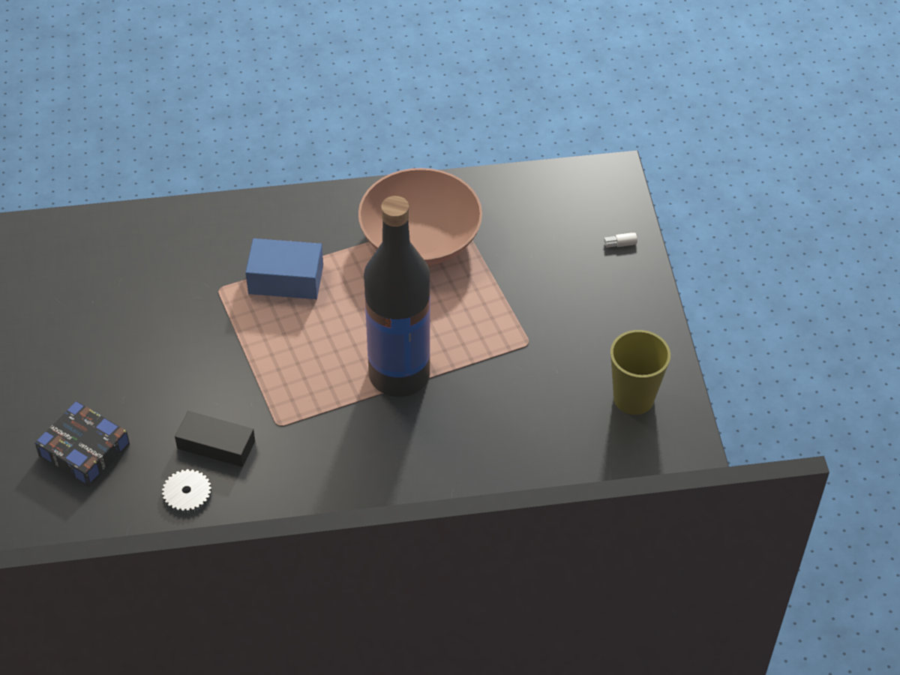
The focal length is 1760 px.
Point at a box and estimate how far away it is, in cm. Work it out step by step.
Position in the image: (82, 443)
Opposite edges: (57, 419), (107, 467)
Span in pixels = sqrt((107 - 57)^2 + (467 - 419)^2) = 69 px
Actual span: about 8.5 cm
Depth = focal length * actual span / span in pixels = 1760 * 8.5 / 69 = 216.8 cm
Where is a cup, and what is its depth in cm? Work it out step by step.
Position in the image: (637, 370)
Opposite edges: (640, 330), (640, 413)
Span in pixels = 413 - 330 = 83 px
Actual span: about 10.2 cm
Depth = focal length * actual span / span in pixels = 1760 * 10.2 / 83 = 216.3 cm
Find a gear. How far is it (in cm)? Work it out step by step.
Position in the image: (190, 499)
Opposite edges: (163, 492), (211, 492)
Span in pixels = 211 - 163 = 48 px
Actual span: about 5.6 cm
Depth = focal length * actual span / span in pixels = 1760 * 5.6 / 48 = 205.3 cm
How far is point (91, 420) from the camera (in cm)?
207.8
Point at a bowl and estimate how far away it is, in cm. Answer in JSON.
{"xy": [431, 211], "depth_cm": 231.8}
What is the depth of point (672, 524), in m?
1.757
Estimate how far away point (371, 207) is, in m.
2.290
